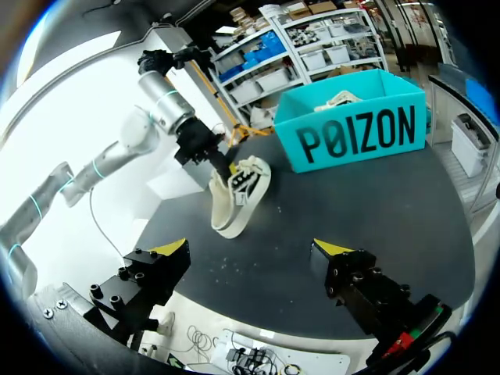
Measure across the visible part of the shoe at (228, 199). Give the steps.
True size: about 22.6 cm
Edge pixels: (212, 228), (253, 156)
Size in pixels = sqrt((253 - 212)^2 + (228 - 156)^2) = 83 px
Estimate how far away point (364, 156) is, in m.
0.336
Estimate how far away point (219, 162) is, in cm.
40.7
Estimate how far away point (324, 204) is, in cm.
33.2
